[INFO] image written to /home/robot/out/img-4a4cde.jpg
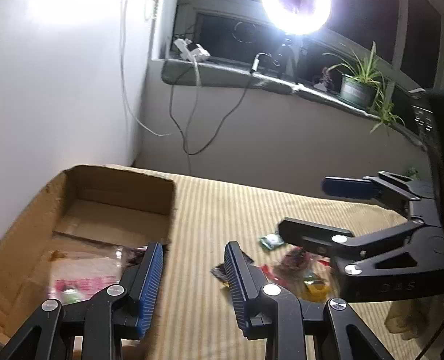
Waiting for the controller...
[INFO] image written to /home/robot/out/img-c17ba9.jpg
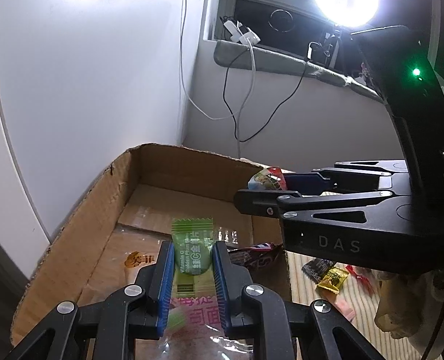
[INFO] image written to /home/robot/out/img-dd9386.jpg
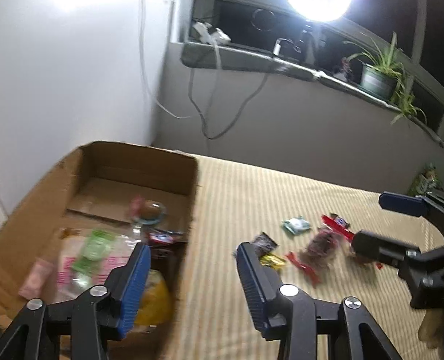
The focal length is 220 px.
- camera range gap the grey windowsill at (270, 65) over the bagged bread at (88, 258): 46.2 centimeters
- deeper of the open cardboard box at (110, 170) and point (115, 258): the open cardboard box at (110, 170)
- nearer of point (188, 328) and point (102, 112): point (188, 328)
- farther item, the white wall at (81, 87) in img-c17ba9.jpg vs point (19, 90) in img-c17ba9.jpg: the white wall at (81, 87) in img-c17ba9.jpg
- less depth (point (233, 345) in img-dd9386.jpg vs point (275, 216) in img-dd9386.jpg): point (233, 345) in img-dd9386.jpg
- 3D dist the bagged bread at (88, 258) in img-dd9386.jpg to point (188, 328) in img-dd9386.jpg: 10.8 centimeters
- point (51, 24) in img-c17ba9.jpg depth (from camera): 8.4 centimeters
